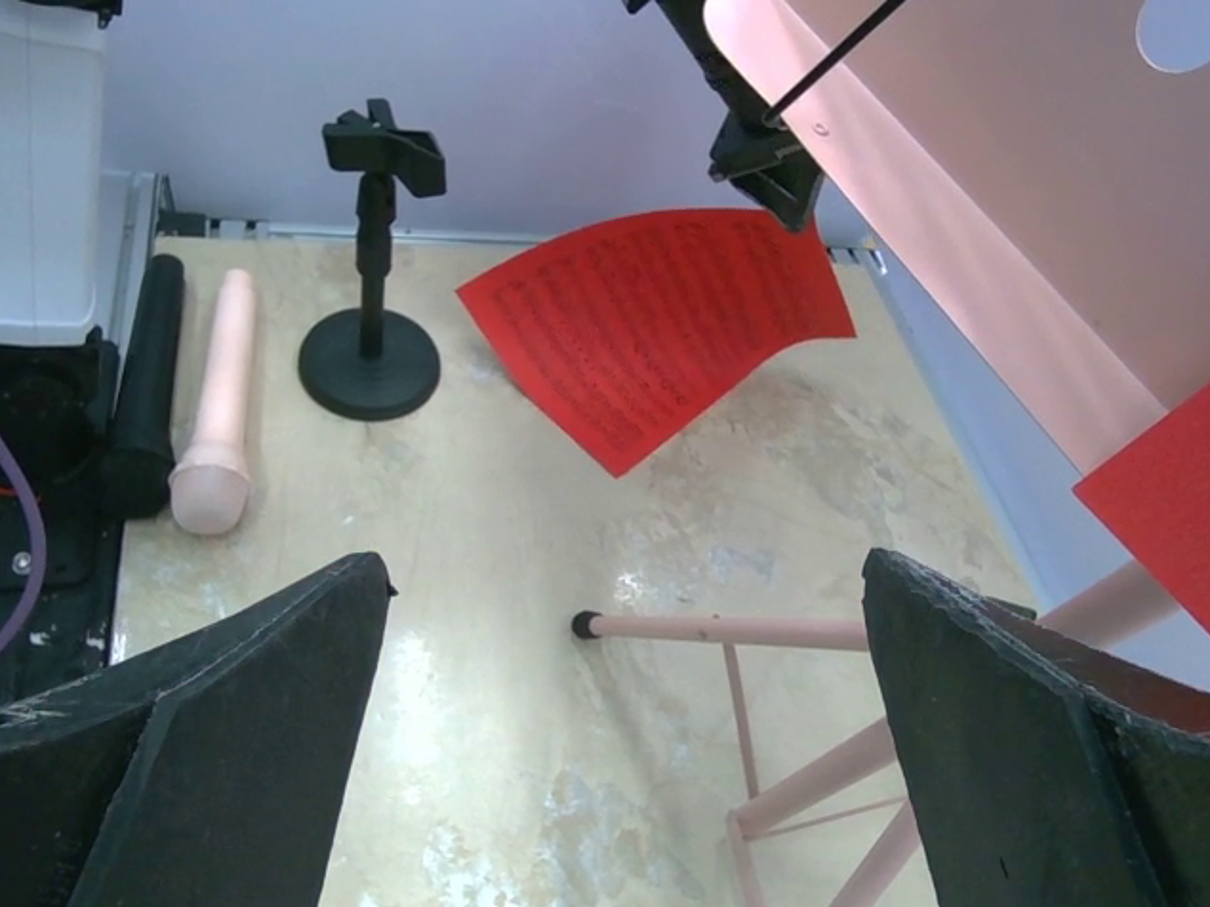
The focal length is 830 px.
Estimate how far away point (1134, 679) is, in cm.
8.7
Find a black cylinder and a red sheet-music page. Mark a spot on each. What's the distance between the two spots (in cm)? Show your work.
Black cylinder: at (140, 458), depth ≈ 53.1 cm
Red sheet-music page: at (633, 315), depth ≈ 65.4 cm
Difference in the image plane ≈ 34.0 cm
Depth difference = 65.4 − 53.1 = 12.3 cm
Distance = √(difference in the image plane² + depth difference²) = √(34.0² + 12.3²) = 36.2 cm
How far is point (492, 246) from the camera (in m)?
0.798
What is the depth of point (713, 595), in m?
0.634
